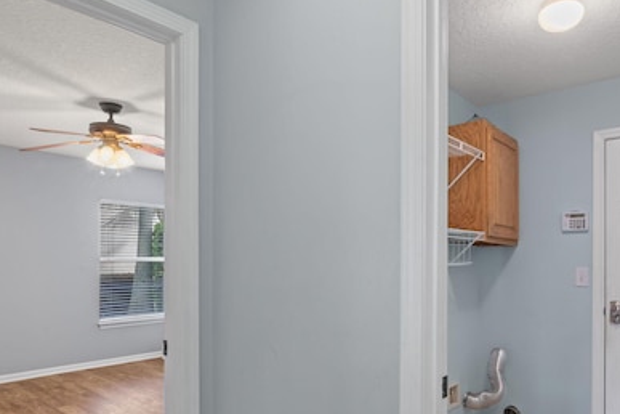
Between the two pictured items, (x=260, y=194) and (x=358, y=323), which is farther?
(x=260, y=194)

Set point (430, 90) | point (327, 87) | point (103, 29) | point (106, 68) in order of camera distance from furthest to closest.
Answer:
1. point (106, 68)
2. point (103, 29)
3. point (327, 87)
4. point (430, 90)

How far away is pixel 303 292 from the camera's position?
1326 millimetres

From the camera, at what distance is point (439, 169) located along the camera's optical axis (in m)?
1.09

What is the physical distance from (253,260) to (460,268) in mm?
1928

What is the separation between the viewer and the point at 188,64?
1653 millimetres

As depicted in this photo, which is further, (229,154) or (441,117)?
(229,154)

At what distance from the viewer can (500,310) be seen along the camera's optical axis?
3020mm

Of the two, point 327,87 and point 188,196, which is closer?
point 327,87

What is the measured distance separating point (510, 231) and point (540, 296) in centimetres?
50

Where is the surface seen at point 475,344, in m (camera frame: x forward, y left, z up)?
(2.98, -1.17, -0.97)

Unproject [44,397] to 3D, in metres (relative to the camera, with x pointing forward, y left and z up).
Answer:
(4.16, 2.36, -1.73)

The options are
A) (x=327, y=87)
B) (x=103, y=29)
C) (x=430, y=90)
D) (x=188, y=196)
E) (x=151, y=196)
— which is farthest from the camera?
(x=151, y=196)

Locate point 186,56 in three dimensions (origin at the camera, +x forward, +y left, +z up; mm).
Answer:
(1652, 404, 494)

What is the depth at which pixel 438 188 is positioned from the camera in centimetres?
108

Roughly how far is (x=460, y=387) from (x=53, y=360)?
4.35 meters

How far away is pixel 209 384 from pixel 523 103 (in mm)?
2726

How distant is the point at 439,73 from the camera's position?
3.66 feet

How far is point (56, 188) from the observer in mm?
5217

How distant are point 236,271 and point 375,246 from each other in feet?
1.93

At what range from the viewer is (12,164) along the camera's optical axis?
497cm

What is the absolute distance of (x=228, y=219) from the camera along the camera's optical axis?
1599 mm

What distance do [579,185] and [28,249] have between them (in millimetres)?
5149
